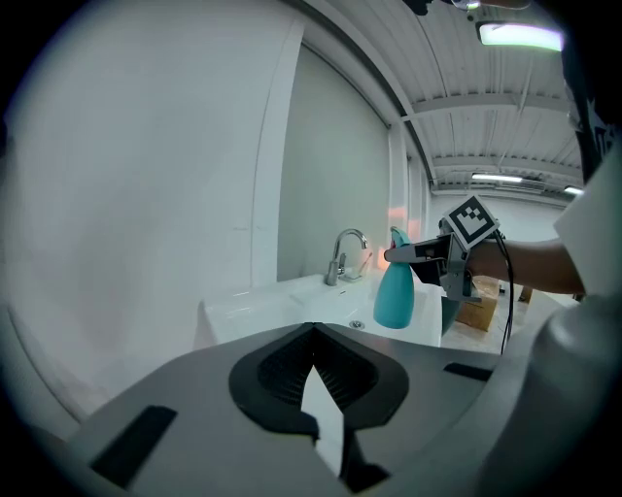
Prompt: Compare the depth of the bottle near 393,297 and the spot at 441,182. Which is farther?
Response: My answer is the spot at 441,182.

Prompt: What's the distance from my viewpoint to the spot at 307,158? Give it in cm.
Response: About 75.5 centimetres from the camera.

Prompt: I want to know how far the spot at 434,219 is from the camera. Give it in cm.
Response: Somewhere near 376.5 centimetres.

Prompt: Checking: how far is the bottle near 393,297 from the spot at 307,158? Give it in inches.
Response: approx 31.9 inches

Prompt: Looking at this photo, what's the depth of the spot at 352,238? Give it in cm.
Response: Roughly 113.0 centimetres from the viewpoint.

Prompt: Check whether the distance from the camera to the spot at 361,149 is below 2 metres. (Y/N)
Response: Y

